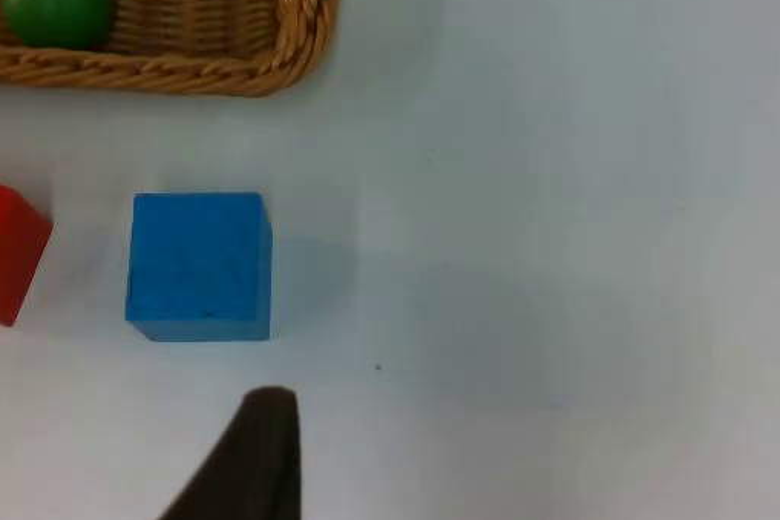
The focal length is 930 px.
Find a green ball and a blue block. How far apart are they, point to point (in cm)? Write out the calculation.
Green ball: pixel (57, 3), depth ≈ 38.9 cm
Blue block: pixel (199, 246), depth ≈ 35.2 cm
Difference across the image ≈ 11.8 cm
Depth difference = 38.9 - 35.2 = 3.7 cm
Distance = sqrt(difference across the image^2 + depth difference^2) = sqrt(11.8^2 + 3.7^2) = 12.4 cm
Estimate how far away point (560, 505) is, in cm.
36.5
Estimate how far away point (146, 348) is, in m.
0.39
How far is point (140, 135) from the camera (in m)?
0.42
